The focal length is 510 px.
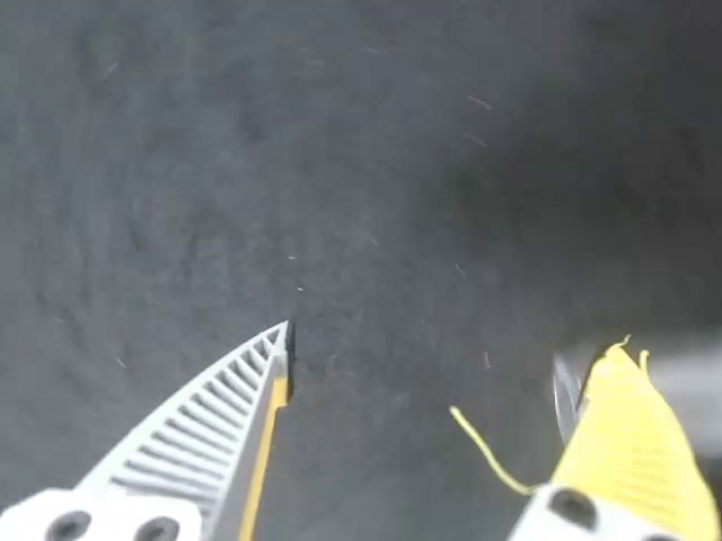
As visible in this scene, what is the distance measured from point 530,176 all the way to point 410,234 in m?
0.046

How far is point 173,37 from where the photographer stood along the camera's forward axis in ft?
0.608

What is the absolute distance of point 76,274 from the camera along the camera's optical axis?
0.696 ft

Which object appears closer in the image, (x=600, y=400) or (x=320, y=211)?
(x=600, y=400)

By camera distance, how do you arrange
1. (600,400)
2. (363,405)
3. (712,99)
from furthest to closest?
(363,405) → (712,99) → (600,400)

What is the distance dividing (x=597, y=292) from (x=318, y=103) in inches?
4.72

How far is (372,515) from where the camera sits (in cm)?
21.8

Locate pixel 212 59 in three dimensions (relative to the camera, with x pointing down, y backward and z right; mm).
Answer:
(-73, -185, -48)

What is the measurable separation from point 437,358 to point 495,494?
0.203 feet

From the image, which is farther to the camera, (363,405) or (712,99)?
(363,405)

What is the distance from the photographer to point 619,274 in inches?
7.13

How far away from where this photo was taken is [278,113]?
0.186 m

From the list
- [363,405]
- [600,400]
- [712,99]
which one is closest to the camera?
[600,400]

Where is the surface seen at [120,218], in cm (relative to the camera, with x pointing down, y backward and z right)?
(-1.8, -20.4, -9.0)

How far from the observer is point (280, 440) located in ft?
0.707

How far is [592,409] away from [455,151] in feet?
0.345

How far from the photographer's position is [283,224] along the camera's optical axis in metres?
0.195

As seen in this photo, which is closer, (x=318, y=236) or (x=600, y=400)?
(x=600, y=400)

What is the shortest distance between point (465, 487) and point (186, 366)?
0.408 ft

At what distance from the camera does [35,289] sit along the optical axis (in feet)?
0.711

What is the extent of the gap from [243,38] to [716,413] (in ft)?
0.710

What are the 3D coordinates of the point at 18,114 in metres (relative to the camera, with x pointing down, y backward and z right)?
(-0.059, -0.203, -0.130)

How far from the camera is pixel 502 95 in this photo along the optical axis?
0.571ft
